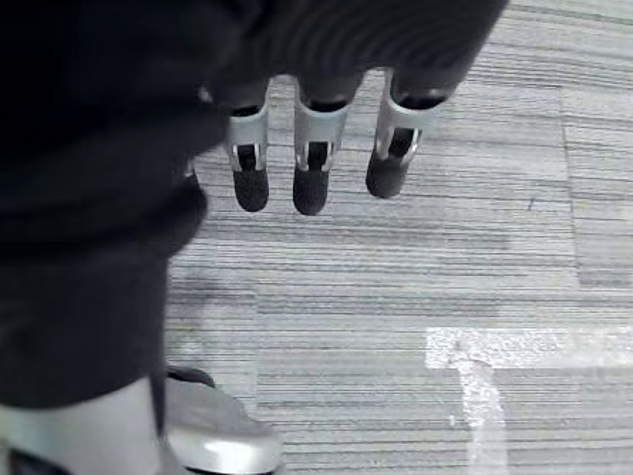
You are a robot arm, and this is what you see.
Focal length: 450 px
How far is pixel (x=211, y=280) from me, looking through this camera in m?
0.545 metres

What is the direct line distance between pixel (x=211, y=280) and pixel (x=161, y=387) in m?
0.478 metres

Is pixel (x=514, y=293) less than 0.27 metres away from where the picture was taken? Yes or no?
no

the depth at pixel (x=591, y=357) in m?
0.622 metres

